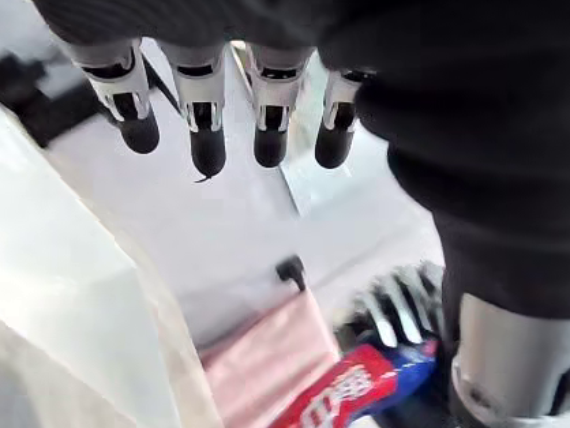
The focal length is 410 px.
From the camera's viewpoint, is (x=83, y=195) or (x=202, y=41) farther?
(x=83, y=195)

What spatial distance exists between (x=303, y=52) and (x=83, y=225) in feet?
1.600

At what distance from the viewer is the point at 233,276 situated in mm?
821

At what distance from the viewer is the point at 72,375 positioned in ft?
0.754

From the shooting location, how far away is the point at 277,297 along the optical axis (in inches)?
35.62

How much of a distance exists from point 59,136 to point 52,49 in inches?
4.42

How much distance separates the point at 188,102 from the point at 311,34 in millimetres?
85

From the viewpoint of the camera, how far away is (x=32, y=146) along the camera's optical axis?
445 millimetres

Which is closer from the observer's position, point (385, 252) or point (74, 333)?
point (74, 333)

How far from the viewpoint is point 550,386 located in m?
0.149

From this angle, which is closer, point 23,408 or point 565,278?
point 565,278

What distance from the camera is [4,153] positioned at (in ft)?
1.401

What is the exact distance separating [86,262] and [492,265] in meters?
0.519

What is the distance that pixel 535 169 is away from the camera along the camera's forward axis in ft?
0.239

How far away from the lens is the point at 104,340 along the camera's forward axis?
45.3cm

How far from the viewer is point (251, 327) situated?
32.97 inches

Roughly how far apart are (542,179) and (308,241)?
80.2 cm

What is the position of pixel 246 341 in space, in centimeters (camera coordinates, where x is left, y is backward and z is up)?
(8.2, -84.3, -26.5)

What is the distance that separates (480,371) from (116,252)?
0.493 meters

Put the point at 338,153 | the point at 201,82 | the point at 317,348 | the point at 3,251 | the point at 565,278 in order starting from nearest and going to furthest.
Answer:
the point at 565,278, the point at 201,82, the point at 338,153, the point at 3,251, the point at 317,348

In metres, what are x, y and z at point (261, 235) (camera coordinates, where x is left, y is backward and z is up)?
(0.049, -0.809, -0.044)

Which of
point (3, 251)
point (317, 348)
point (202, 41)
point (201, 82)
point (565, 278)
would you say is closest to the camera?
point (202, 41)

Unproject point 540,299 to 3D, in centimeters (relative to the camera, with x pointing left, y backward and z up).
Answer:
(-6.5, -11.1, -2.2)
